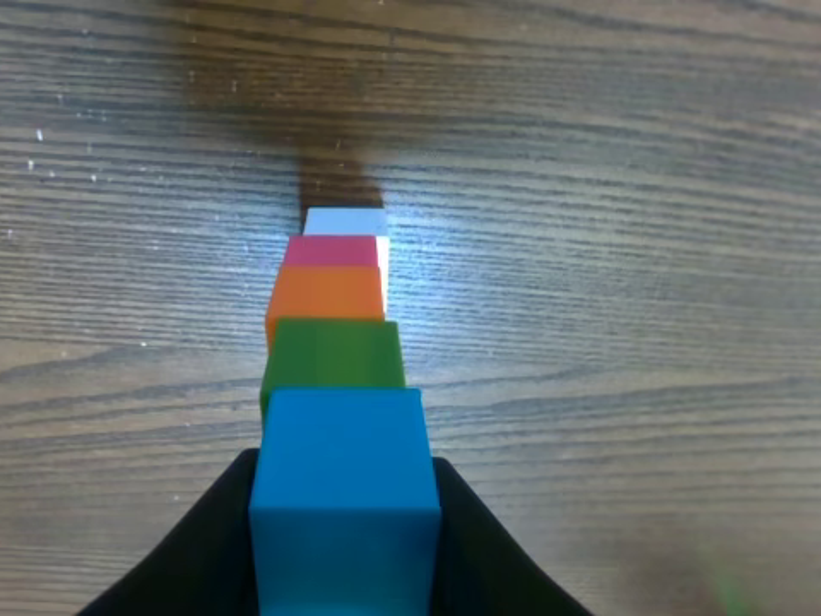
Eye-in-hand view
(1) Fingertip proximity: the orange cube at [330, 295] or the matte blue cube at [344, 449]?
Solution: matte blue cube
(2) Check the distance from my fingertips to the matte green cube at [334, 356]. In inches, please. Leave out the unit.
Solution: 0.9
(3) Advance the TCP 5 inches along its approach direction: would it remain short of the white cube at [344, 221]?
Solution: No.
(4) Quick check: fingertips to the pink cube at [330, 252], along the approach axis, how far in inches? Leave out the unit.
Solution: 2.4
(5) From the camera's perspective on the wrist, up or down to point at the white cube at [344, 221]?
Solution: up
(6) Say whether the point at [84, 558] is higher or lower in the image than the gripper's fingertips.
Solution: Lower.
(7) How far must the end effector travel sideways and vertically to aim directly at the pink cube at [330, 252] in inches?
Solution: left 0.2 and up 0.8
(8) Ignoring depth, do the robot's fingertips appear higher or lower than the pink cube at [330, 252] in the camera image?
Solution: Lower.
